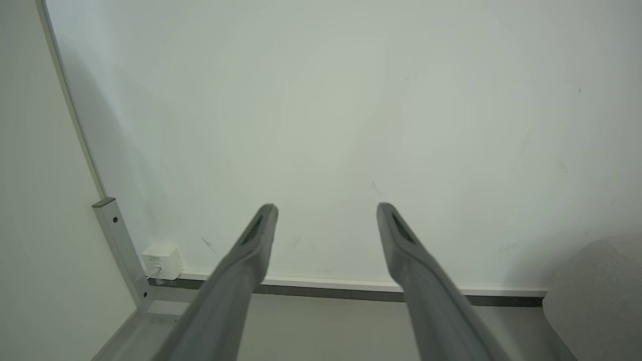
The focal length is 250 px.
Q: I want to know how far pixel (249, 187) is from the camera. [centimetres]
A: 62.5 cm.
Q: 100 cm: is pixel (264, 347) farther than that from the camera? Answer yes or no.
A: No.
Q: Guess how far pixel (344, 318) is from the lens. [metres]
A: 0.681 m.
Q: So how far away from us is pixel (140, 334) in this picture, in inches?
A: 24.6 in.
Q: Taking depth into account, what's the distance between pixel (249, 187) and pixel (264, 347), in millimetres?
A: 406 mm.
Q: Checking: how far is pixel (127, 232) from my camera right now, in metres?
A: 0.559 m.
